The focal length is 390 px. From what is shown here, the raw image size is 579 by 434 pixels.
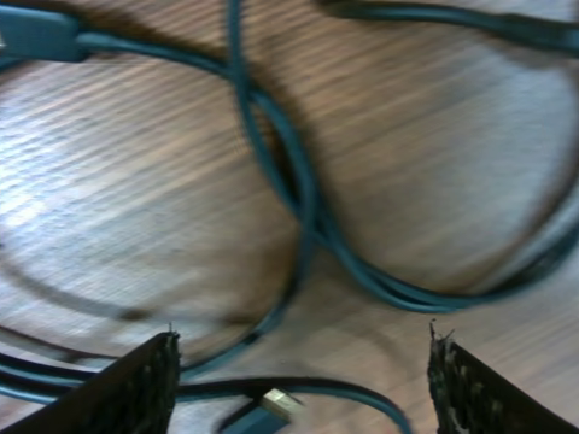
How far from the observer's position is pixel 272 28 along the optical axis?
0.130 m

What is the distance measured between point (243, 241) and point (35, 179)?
0.232 ft

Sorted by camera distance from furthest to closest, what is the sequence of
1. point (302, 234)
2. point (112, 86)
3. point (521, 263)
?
point (521, 263) → point (302, 234) → point (112, 86)

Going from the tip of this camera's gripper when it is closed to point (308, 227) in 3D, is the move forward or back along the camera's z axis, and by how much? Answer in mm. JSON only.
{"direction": "forward", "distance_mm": 52}

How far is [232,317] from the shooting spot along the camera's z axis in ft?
0.506

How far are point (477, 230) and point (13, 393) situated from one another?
7.40 inches

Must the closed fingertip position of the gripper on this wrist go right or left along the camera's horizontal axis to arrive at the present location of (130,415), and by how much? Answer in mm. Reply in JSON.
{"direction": "left", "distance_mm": 34}

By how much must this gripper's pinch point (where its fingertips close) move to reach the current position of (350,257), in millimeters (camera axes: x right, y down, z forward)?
(20, -18, 58)

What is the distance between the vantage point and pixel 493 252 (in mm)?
165

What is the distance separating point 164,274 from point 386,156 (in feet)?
0.307

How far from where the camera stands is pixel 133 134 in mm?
132

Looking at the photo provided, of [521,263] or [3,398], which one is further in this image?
[521,263]

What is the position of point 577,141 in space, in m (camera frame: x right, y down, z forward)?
(0.122, -0.032, 0.158)

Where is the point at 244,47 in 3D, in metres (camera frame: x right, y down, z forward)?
(-0.015, -0.056, 0.130)

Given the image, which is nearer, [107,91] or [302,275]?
[107,91]

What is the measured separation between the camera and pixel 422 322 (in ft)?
0.554

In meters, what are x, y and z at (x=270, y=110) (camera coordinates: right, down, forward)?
(-0.006, -0.036, 0.134)

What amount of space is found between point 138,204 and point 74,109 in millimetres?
36

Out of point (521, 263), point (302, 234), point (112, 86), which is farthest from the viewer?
point (521, 263)

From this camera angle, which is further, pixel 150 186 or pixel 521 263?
pixel 521 263

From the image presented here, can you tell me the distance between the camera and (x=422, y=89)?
0.142 m

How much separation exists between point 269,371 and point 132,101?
116 mm

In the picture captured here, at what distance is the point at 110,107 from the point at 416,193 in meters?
0.114

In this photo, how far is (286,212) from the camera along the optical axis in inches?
5.78

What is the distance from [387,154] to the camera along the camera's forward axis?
0.482 ft

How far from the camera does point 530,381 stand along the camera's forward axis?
0.188 metres

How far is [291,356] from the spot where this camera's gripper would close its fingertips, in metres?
0.072
